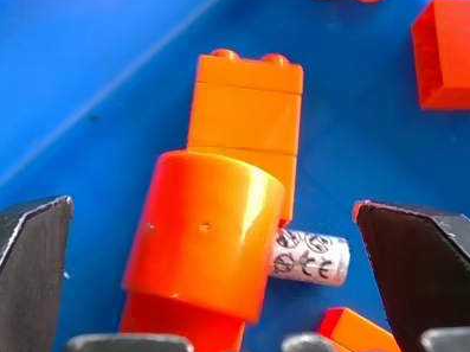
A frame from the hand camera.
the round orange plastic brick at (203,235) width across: 2.9 cm
